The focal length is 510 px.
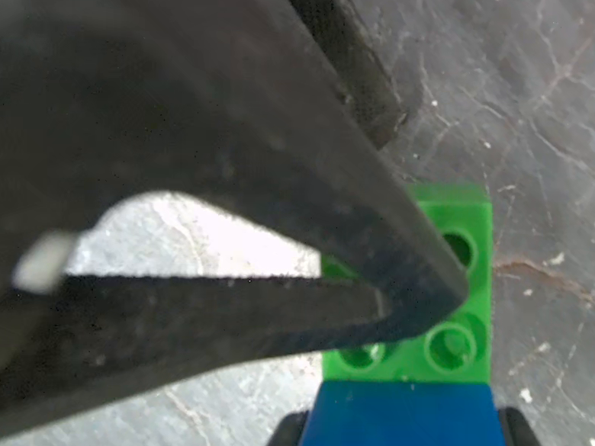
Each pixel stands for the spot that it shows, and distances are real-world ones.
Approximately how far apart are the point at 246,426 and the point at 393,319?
83mm

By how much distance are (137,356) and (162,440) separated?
98 mm

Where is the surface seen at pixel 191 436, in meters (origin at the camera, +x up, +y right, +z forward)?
(-0.053, -0.027, 0.158)

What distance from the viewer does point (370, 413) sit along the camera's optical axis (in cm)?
8.9

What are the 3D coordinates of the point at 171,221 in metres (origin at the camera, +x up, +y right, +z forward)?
(0.001, -0.031, 0.145)

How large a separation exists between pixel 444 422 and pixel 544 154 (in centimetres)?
6.6

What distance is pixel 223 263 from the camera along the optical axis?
144 millimetres

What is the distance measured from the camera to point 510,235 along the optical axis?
4.86 inches

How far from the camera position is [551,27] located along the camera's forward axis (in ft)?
0.359

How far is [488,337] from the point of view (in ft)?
0.299

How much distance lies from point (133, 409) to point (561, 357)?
116mm

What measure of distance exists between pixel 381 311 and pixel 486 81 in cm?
6.5

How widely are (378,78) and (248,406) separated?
0.091 metres

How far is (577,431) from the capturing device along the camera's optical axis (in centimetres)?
13.1

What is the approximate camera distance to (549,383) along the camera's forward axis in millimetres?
130

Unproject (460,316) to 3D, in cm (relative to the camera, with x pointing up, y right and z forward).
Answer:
(-1.6, 3.0, 9.2)

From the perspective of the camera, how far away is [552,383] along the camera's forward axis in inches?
5.09

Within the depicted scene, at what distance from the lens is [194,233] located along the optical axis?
0.144 metres
